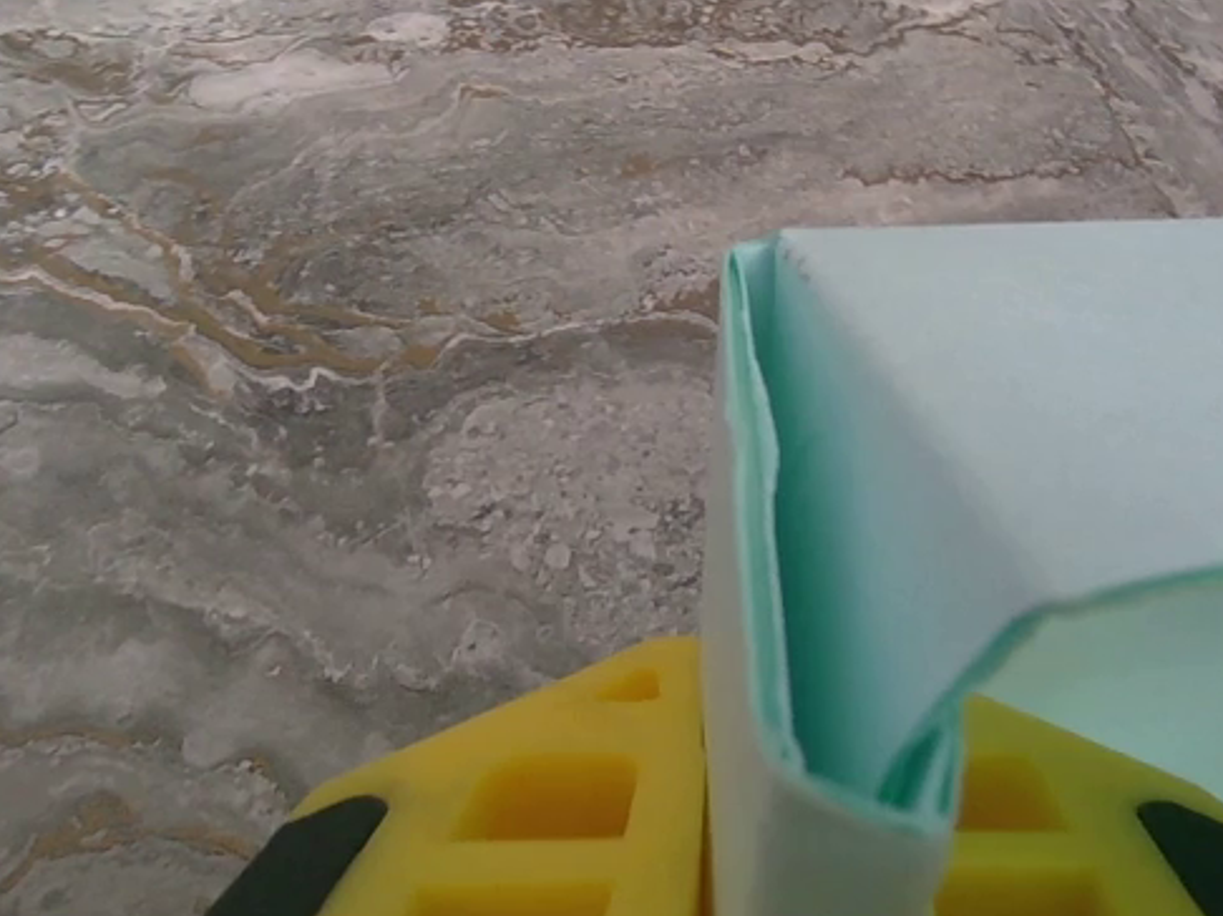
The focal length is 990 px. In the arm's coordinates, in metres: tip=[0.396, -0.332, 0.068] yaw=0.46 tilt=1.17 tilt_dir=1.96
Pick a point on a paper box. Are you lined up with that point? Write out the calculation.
Paper box: pixel (1136, 456)
Going straight down, the gripper lands at: (758, 702)
Error right in the image: about 0.020 m
Error up in the image: about 0.004 m
Image right, in the arm's axes = (cos(yaw), sin(yaw)) = (cos(0.46), sin(0.46)) = (0.896, 0.444)
Image up, in the arm's axes = (-sin(yaw), cos(yaw)) = (-0.444, 0.896)
Move = error right * image right + error up * image up = 0.020 * (0.896, 0.444) + 0.004 * (-0.444, 0.896) = (0.016, 0.012) m
New position = tip + move = (0.396, -0.332) + (0.016, 0.012) = (0.412, -0.320) m
Length of the move = sqrt(0.016^2 + 0.012^2) = 0.02000 m
Lined up (within 0.02 m)? 0.02000 >= 0.02, so no
